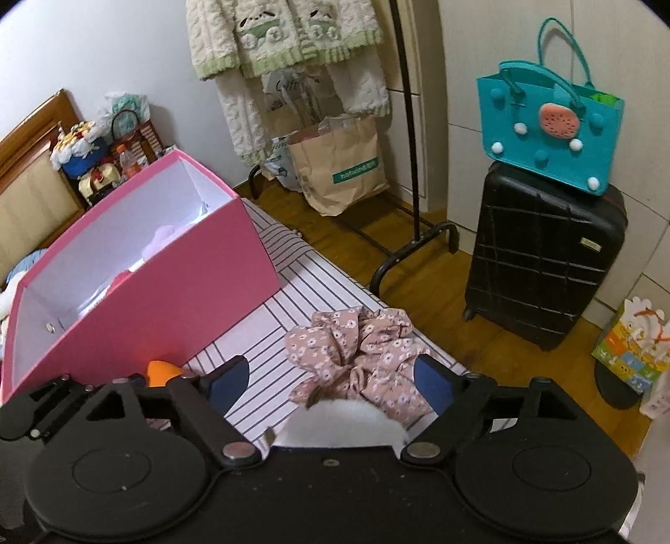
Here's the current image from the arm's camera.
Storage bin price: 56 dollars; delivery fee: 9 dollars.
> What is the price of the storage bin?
56 dollars
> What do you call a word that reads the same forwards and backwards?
A palindrome
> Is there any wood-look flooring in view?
Yes, there is.
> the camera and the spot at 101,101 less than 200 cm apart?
Yes.
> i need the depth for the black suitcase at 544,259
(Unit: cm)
58.6
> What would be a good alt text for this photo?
A black gripper reaches over a striped surface in a room with a pink box, hanging clothes and luggage.
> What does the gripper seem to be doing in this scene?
It seems to be tidying or sorting items on a striped surface beside an open box.
